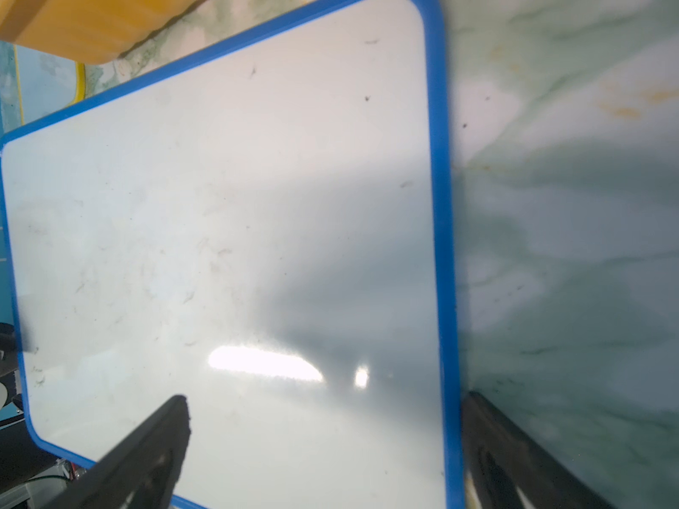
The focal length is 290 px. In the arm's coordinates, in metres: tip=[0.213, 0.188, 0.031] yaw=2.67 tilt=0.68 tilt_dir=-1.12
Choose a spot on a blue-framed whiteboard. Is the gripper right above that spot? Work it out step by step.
Blue-framed whiteboard: at (229, 202)
Where the gripper would land: (352, 376)
Gap right in the picture ~ -0.067 m
Gap up in the picture ~ 0.069 m
Picture right, in the arm's axes = (cos(yaw), sin(yaw)) = (cos(2.67), sin(2.67)) = (-0.891, 0.454)
Picture up, in the arm's axes = (-sin(yaw), cos(yaw)) = (-0.454, -0.891)
Move = gap right * picture right + gap up * picture up = -0.067 * (-0.891, 0.454) + 0.069 * (-0.454, -0.891) = (0.028, -0.092) m
Target = tip + move = (0.213, 0.188) + (0.028, -0.092) = (0.241, 0.096) m
Length of the move = sqrt(0.028**2 + (-0.092)**2) = 0.096 m
Lined up (within 0.02 m)? 0.096 >= 0.02, so no
